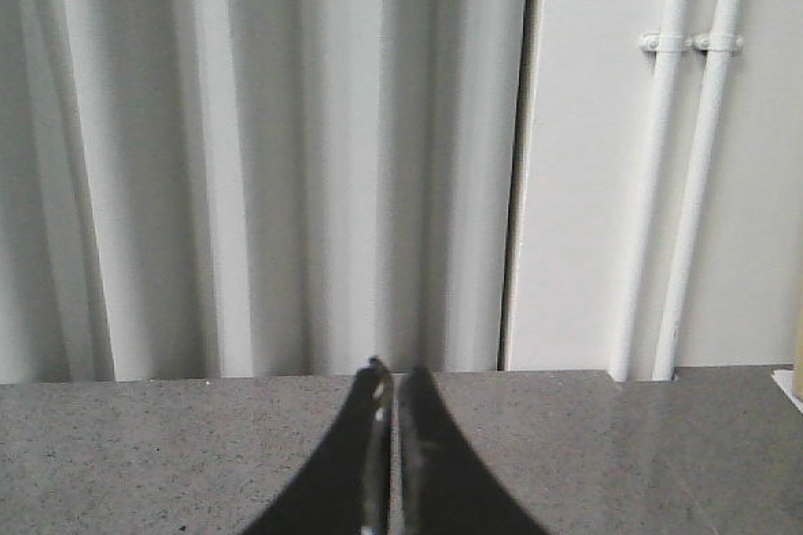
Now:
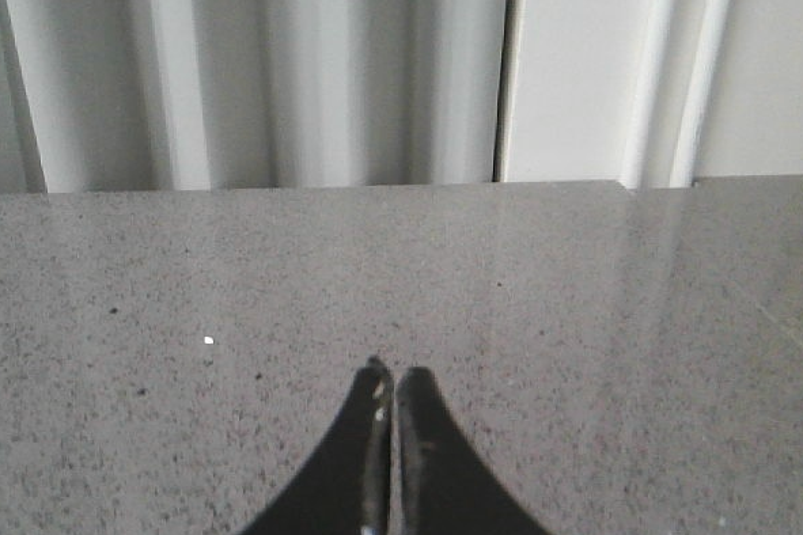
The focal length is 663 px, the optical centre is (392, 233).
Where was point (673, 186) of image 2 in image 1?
[655, 379]
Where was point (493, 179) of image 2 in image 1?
[498, 369]
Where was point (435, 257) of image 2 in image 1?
hidden
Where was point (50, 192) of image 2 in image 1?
[117, 380]
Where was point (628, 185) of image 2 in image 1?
[616, 376]
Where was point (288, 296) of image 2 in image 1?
hidden
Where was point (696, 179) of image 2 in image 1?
[676, 370]
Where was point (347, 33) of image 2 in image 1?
[372, 255]
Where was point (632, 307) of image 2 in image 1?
[613, 531]
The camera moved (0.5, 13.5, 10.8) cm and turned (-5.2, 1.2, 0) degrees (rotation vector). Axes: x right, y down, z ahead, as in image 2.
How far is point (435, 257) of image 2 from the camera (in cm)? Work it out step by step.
In image 1: hidden, so can't triangulate
Estimated depth ≈ 49.7 cm
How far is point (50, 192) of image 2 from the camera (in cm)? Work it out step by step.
In image 1: (117, 380)
Lens distortion: small
With the camera's turn undone = (117, 380) rotated by (5.2, -1.2, 0) degrees = (105, 319)
Parallax in y = 319 − 192 = 127 px
Pixels from centre = 319 − 233 = 86 px
Depth = (focal length × move down − pixels from centre × move ahead) ÷ parallax = (663 × 13.5 − 86 × 10.8) ÷ 127 = (8950.5 − 928.8) ÷ 127 = 8021.7 ÷ 127 = 63.2 cm
